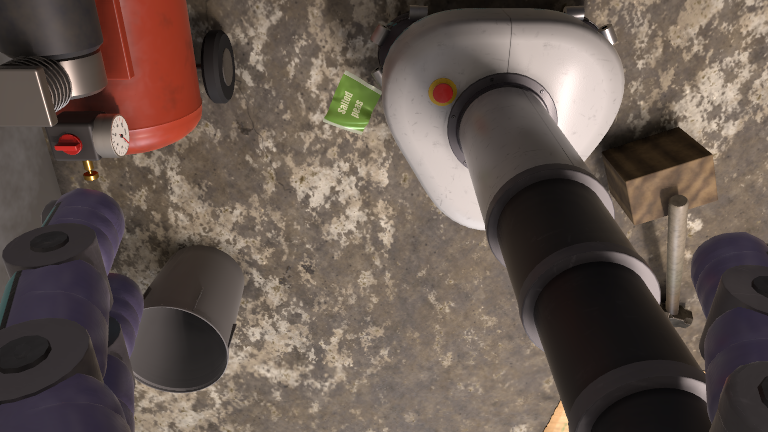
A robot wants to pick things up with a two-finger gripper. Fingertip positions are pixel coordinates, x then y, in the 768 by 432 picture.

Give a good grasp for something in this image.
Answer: [[192, 64], [233, 62]]

